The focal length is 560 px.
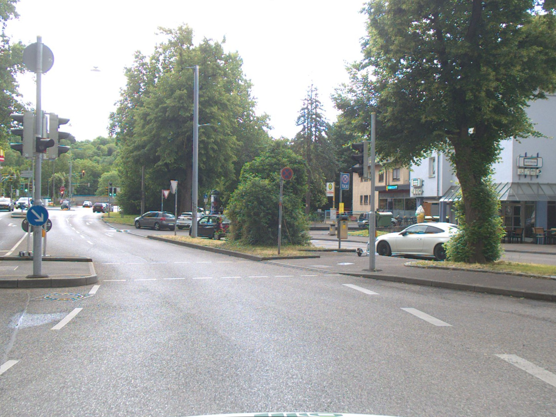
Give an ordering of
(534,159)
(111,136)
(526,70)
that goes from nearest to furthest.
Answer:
(526,70), (534,159), (111,136)

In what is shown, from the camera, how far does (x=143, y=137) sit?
5593 cm

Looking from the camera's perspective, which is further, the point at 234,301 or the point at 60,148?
the point at 60,148

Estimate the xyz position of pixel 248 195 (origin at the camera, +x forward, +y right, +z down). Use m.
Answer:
(22.40, -1.18, -0.48)

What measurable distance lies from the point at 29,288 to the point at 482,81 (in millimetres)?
11237

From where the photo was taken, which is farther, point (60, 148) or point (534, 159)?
point (534, 159)

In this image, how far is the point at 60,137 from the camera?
38.8 ft

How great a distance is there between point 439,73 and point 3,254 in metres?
14.3

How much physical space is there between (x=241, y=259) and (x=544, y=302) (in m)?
10.7

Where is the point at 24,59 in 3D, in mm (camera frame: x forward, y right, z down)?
(11025, -5027, -2806)

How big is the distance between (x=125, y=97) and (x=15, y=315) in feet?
201

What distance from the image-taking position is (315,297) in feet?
33.8

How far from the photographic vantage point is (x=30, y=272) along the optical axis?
13156 millimetres

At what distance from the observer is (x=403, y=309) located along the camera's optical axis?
9.23 metres

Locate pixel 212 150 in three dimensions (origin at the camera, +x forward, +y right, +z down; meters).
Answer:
(51.31, -6.03, -5.03)

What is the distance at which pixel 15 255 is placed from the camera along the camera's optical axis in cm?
1773

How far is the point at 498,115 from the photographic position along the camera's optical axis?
15.5m

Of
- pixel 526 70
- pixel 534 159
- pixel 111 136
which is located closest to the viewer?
pixel 526 70

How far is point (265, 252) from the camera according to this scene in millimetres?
19353

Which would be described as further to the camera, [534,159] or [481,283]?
[534,159]

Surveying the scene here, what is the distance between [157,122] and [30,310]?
44.1m

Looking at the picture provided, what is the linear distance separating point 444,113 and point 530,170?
62.9ft

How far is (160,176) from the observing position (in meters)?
53.9
